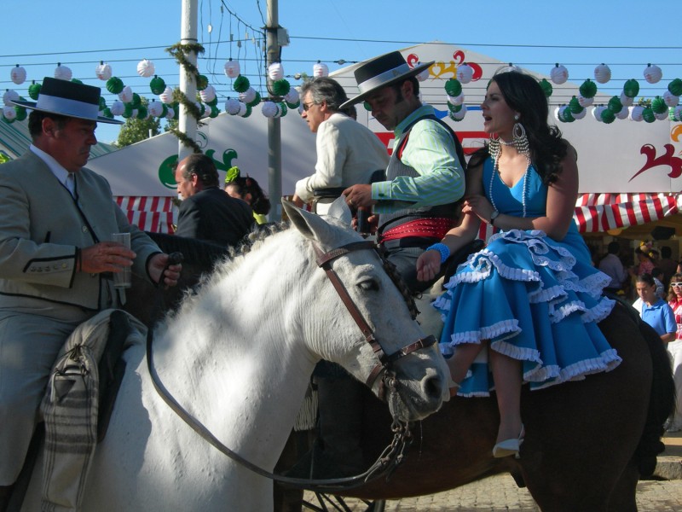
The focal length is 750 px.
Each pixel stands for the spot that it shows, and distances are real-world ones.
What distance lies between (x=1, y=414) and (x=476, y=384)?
6.73ft

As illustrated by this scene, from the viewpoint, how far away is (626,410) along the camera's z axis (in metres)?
3.60

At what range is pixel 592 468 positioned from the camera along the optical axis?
11.7ft

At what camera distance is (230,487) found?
8.52 ft

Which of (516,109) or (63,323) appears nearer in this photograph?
(63,323)

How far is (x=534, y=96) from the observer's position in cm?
372

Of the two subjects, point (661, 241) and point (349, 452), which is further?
point (661, 241)

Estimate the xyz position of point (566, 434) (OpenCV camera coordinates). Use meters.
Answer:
(1.08, 0.85, 3.58)

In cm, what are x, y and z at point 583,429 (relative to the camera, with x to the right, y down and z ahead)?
(116, 83, 357)

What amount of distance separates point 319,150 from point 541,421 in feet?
6.94

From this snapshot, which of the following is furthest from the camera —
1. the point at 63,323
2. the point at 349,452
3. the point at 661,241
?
the point at 661,241

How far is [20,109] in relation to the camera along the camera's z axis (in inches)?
403

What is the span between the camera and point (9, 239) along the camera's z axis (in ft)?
9.16

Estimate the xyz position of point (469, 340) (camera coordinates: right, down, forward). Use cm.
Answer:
(58, 38, 341)

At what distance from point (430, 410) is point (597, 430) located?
4.79 feet

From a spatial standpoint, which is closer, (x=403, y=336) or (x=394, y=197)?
(x=403, y=336)

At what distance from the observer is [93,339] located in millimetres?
2824

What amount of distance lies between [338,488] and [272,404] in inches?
26.1

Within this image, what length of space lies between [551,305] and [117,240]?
2003mm

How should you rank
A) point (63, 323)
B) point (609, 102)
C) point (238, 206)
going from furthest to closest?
1. point (609, 102)
2. point (238, 206)
3. point (63, 323)

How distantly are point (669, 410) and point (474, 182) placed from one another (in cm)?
150

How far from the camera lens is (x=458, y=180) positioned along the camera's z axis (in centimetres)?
346

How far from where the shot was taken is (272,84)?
10312mm
